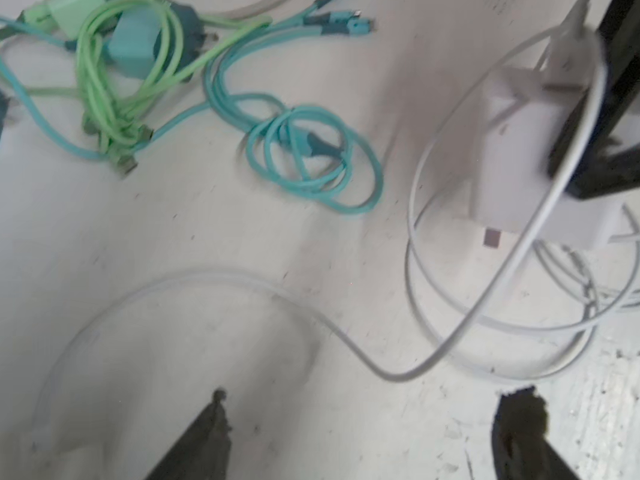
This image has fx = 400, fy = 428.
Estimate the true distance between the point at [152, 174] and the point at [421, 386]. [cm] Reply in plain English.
18.5 centimetres
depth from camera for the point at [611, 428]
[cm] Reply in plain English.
Somewhere near 18.0 centimetres.
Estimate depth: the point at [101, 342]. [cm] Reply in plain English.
Roughly 22.2 centimetres from the viewpoint.
